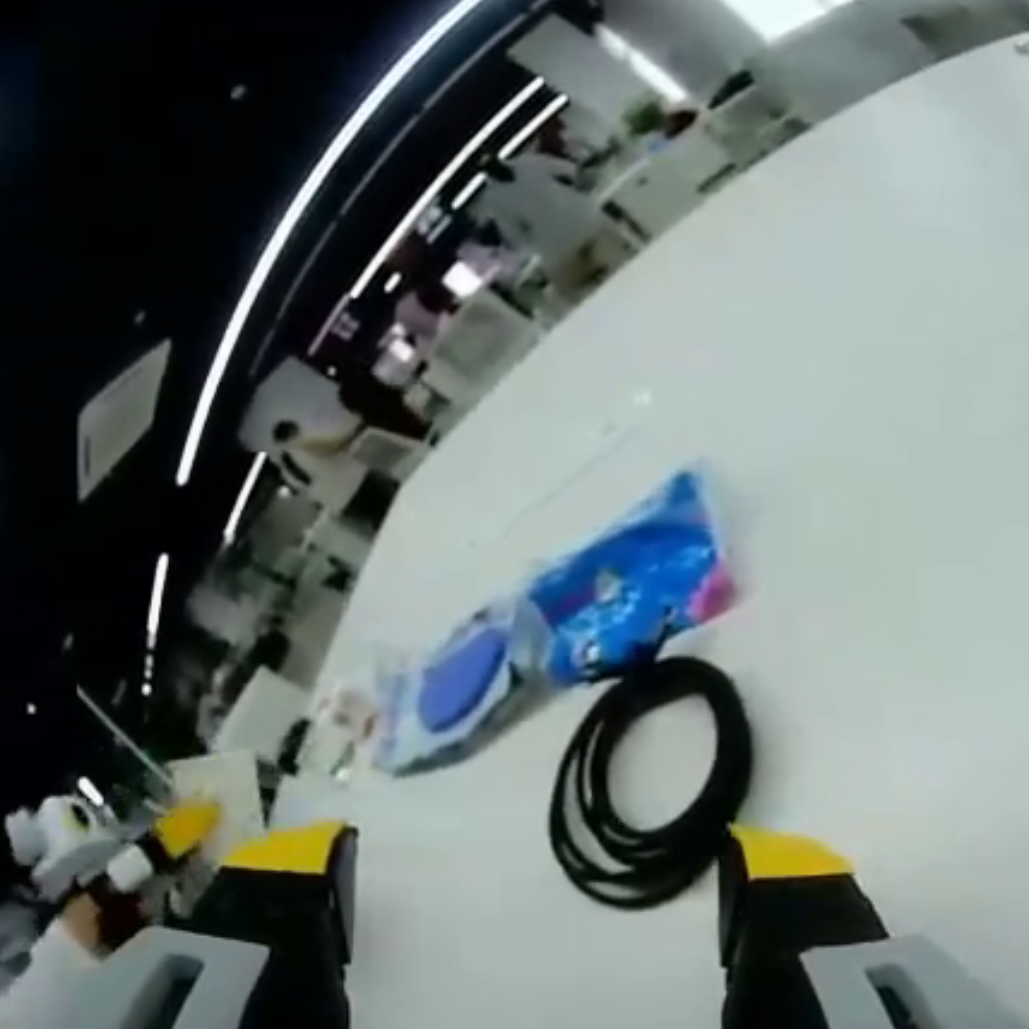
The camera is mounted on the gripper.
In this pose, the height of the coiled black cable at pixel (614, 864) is 2.0 cm.
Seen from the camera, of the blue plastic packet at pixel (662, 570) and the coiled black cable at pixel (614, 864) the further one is the blue plastic packet.
